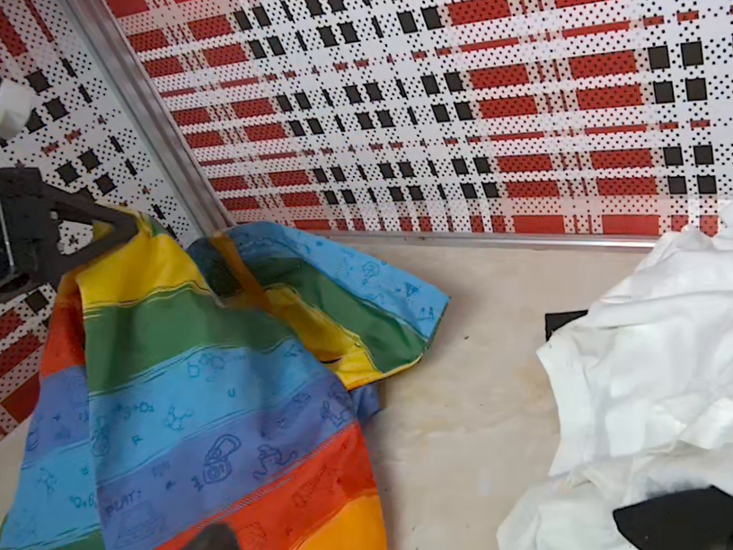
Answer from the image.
Answer this for the image: pixel column 330, row 199 closer to the camera than pixel column 681, row 544? Yes or no? No
How far does the camera sit from pixel column 442, row 84 in millimetres? Roughly is fine. Leave out the unit. 657
Could you estimate how far pixel column 638, row 368 is from the camera in millimetres? Roughly is fine. Leave out the unit. 406
Using depth, how far is pixel column 569, row 46 from pixel column 330, row 199 in millimetres? Roughly is fine. Leave out the unit. 429
Compare the depth of pixel column 300, row 66 and pixel column 447, row 542; which is closer to the camera? pixel column 447, row 542
Depth to pixel column 569, row 46, please. In millimetres, please. Roughly is fine. Leave out the unit. 543
Not the pixel distance, the real one: how far is pixel column 638, row 368 from pixel column 442, row 84 in millimetres? Roughly is fine. Leave out the unit. 379
